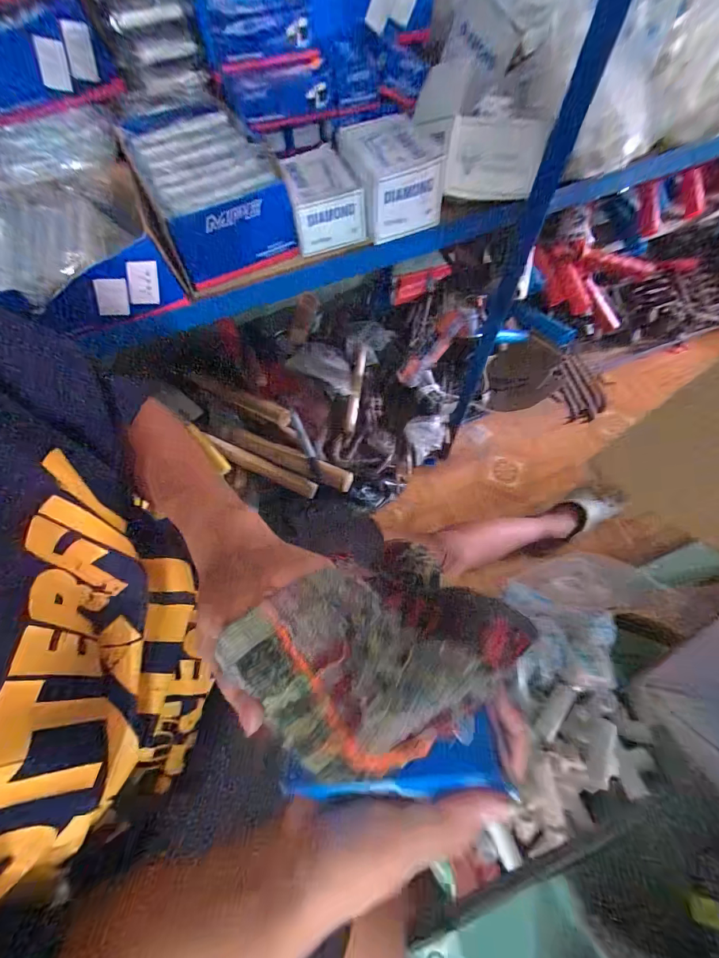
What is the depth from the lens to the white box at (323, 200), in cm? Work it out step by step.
Edge pixels: (315, 148), (340, 251)
Real span across the view: about 13.4 cm
Span in the image = sqrt((340 - 315)^2 + (251 - 148)^2) = 106 px
Focal length: about 370 px
Distance from the camera = focal length * real span / span in the image = 370 * 13.4 / 106 = 46.8 cm
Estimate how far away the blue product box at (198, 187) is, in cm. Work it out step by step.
Edge pixels: (153, 109), (227, 282)
Real span across the view: about 23.9 cm
Span in the image = sqrt((227 - 153)^2 + (282 - 109)^2) = 188 px
Distance from the camera = focal length * real span / span in the image = 370 * 23.9 / 188 = 47.0 cm
